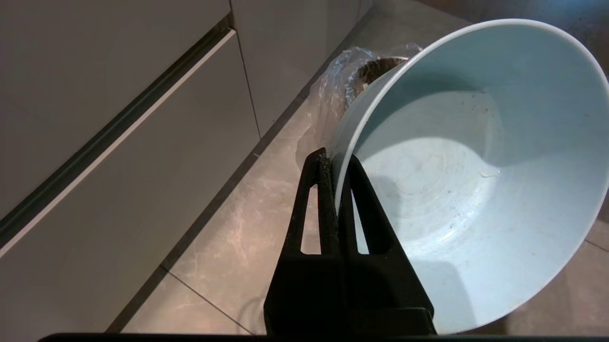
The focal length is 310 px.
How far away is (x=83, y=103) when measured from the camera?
0.309 meters

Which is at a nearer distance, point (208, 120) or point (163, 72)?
point (163, 72)

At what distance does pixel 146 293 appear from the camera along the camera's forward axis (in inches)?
27.12

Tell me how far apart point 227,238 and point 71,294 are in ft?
1.145

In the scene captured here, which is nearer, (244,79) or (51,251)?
(51,251)

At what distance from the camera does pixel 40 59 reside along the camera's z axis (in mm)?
258

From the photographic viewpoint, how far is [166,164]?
0.472 m

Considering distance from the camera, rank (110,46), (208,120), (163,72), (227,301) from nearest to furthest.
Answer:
(110,46) → (163,72) → (208,120) → (227,301)

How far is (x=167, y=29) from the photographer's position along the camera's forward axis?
1.149 feet

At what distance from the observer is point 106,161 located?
0.366 meters

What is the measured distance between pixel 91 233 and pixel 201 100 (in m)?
0.236

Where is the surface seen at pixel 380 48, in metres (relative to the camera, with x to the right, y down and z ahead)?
(0.249, -0.425, 1.012)

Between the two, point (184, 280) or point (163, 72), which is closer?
point (163, 72)

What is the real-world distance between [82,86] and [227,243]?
0.508 meters

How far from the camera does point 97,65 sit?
30.2cm

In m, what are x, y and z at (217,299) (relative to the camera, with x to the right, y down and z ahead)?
(-0.193, 0.273, 0.689)

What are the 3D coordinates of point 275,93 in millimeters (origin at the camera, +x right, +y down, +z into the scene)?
(-64, -186, 684)

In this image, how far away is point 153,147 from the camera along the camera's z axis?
428 mm

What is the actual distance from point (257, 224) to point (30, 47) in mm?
571

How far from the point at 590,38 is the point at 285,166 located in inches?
45.36

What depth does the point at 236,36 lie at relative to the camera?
1.537 feet

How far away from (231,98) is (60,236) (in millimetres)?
316

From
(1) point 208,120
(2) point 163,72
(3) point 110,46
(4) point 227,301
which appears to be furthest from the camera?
(4) point 227,301
